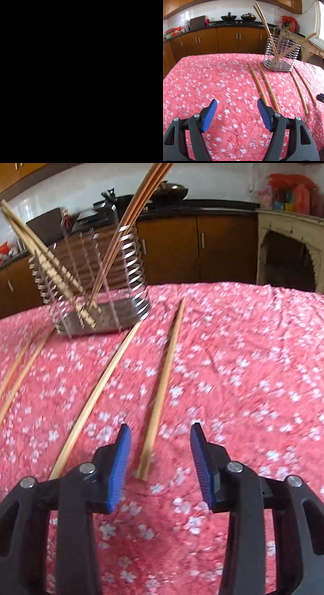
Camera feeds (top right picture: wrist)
Query: For this image, is the camera closer to the surface at (238, 21) or not, when compared with the red floral tablecloth at pixel (213, 80)? Format: JSON
Result: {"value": false}
Query: For this image, is the camera closer to the surface at (226, 65) or not, when compared with the surface at (298, 61)? Format: JSON
Result: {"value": true}
Query: For this image, is the camera closer to the surface at (218, 26) or not, when compared with the surface at (298, 99)? Format: JSON
Result: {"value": false}
Query: For this image, is the camera closer to the surface at (253, 102) or not, when compared with the surface at (216, 36)? Format: JSON
Result: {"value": true}
Query: What is the direct line distance between the surface at (216, 36) and the red floral tablecloth at pixel (213, 80), in cm? Roughly is fine. Format: JSON
Result: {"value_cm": 122}
